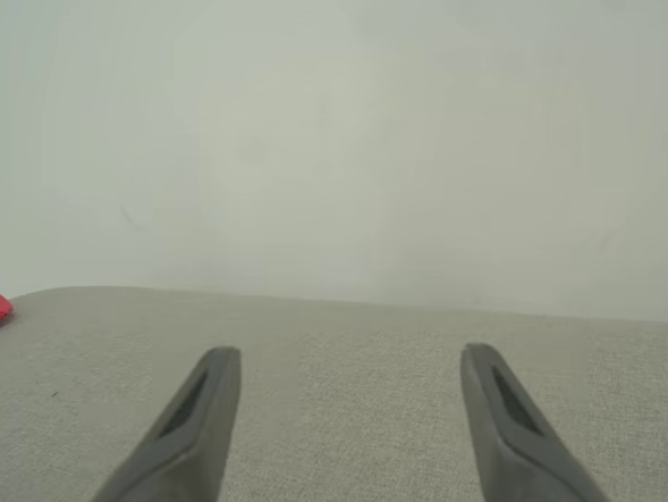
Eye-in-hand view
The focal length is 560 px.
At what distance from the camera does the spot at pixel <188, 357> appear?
36.5 cm
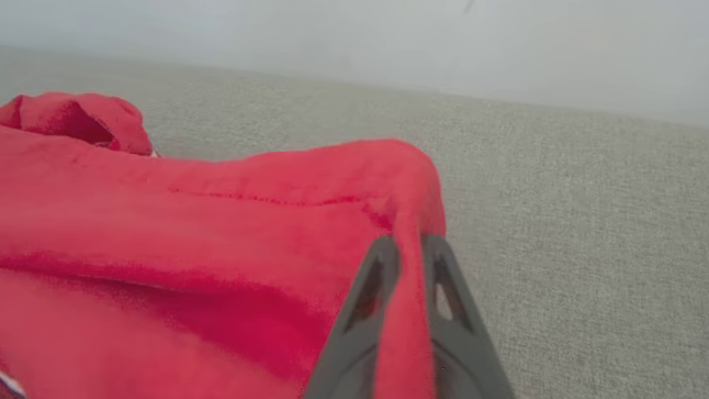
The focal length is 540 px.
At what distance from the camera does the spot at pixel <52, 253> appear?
16.8 cm
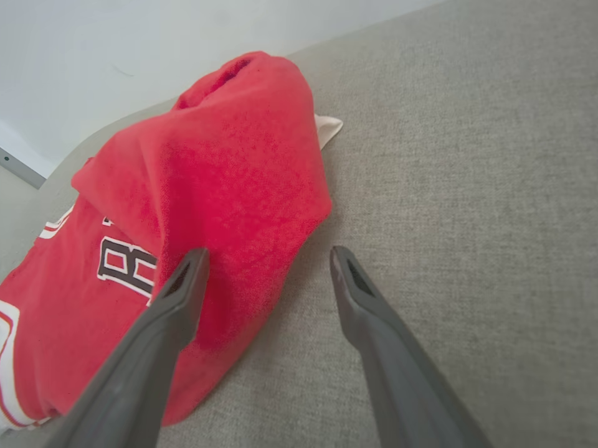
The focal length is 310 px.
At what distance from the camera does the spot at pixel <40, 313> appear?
17.0 cm
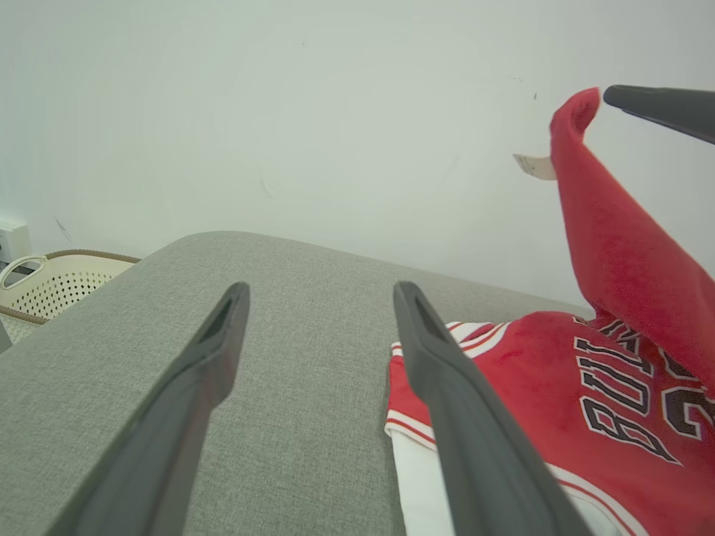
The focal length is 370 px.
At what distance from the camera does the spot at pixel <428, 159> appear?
58.2 cm
